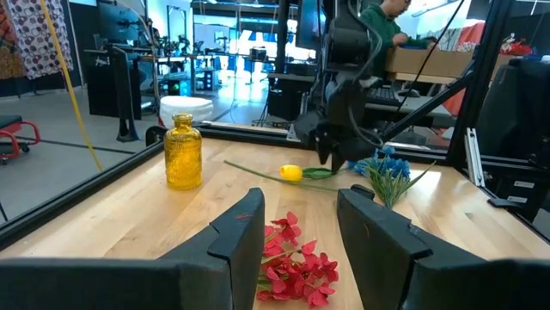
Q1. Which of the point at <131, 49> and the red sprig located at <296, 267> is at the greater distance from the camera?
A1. point at <131, 49>

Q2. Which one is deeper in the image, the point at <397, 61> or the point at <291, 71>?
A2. point at <397, 61>

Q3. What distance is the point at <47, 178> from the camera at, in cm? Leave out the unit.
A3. 238

